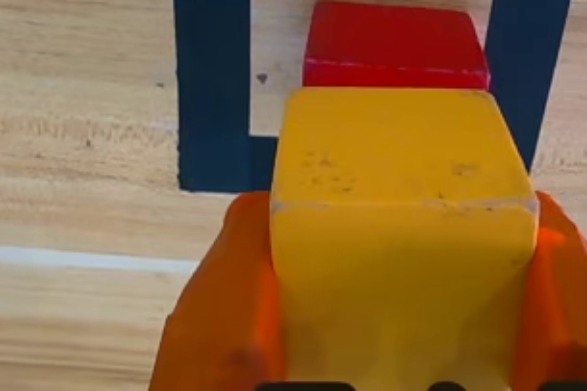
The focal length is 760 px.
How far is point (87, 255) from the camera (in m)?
0.237
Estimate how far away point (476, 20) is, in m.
0.196
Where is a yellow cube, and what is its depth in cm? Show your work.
Location: (403, 189)
Edges: (271, 237), (533, 241)
Size in pixels = √((533 - 271)² + (241 - 237)²) = 262 px
Actual size ≈ 4.1 cm
Distance = focal length · actual size / size in pixels = 760 · 4.1 / 262 = 11.9 cm
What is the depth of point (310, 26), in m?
0.178
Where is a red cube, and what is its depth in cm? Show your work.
Location: (358, 43)
Edges: (309, 43), (480, 46)
Size in pixels = √((480 - 309)² + (46 - 43)²) = 171 px
Actual size ≈ 3.9 cm
Distance = focal length · actual size / size in pixels = 760 · 3.9 / 171 = 17.3 cm
